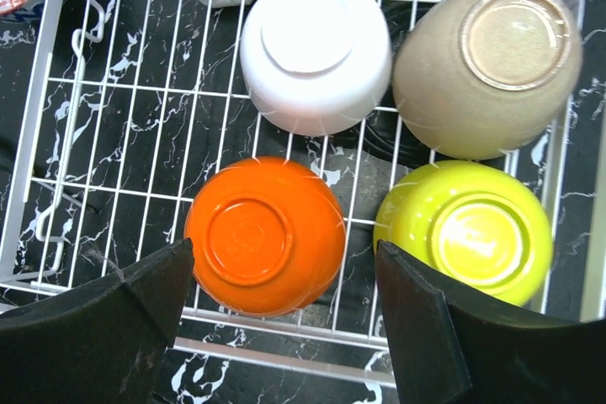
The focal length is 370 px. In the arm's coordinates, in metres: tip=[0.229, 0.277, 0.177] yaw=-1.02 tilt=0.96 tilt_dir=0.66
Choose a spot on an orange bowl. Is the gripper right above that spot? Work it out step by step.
Orange bowl: pixel (266, 220)
Spot straight below the gripper: (303, 244)
Error right in the image ≈ -0.022 m
Error up in the image ≈ 0.014 m
Image right, in the arm's axes = (cos(yaw), sin(yaw)) = (cos(-1.02), sin(-1.02)) = (0.523, -0.852)
Image up, in the arm's axes = (-sin(yaw), cos(yaw)) = (0.852, 0.523)
Move = error right · image right + error up · image up = -0.022 · (0.523, -0.852) + 0.014 · (0.852, 0.523) = (0.000, 0.026) m
New position = tip + move = (0.229, 0.277) + (0.000, 0.026) = (0.229, 0.303) m
Distance to move = √(0.000² + 0.026²) = 0.026 m
Lined up (within 0.02 m)? 0.026 ≥ 0.02, so no
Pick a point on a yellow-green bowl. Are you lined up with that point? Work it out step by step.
Yellow-green bowl: pixel (461, 215)
Spot straight below the gripper: (303, 244)
Error right in the image ≈ 0.093 m
Error up in the image ≈ 0.017 m
Image right, in the arm's axes = (cos(yaw), sin(yaw)) = (cos(-1.02), sin(-1.02)) = (0.523, -0.852)
Image up, in the arm's axes = (-sin(yaw), cos(yaw)) = (0.852, 0.523)
Move = error right · image right + error up · image up = 0.093 · (0.523, -0.852) + 0.017 · (0.852, 0.523) = (0.063, -0.070) m
New position = tip + move = (0.229, 0.277) + (0.063, -0.070) = (0.292, 0.207) m
Distance to move = √(0.063² + (-0.070)²) = 0.094 m
Lined up (within 0.02 m)? 0.094 ≥ 0.02, so no
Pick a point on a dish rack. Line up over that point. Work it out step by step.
Dish rack: pixel (295, 326)
Spot straight below the gripper: (303, 244)
Error right in the image ≈ -0.018 m
Error up in the image ≈ -0.070 m
Image right, in the arm's axes = (cos(yaw), sin(yaw)) = (cos(-1.02), sin(-1.02)) = (0.523, -0.852)
Image up, in the arm's axes = (-sin(yaw), cos(yaw)) = (0.852, 0.523)
Move = error right · image right + error up · image up = -0.018 · (0.523, -0.852) + (-0.070) · (0.852, 0.523) = (-0.069, -0.021) m
New position = tip + move = (0.229, 0.277) + (-0.069, -0.021) = (0.160, 0.256) m
Distance to move = √((-0.069)² + (-0.021)²) = 0.072 m
Lined up before moving (within 0.02 m)? 0.072 ≥ 0.02, so no
